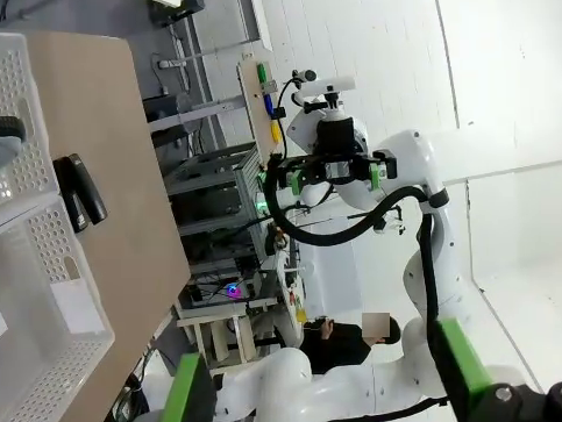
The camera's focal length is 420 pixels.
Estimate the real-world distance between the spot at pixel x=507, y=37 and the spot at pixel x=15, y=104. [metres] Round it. 3.90 m.
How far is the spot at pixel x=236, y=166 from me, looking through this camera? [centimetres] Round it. 259 cm.
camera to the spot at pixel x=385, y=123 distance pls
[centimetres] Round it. 371 cm.
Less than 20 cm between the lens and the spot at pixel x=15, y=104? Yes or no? No.
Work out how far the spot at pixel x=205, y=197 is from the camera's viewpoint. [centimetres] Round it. 267 cm.
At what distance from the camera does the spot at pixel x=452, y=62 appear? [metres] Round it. 3.39 m.
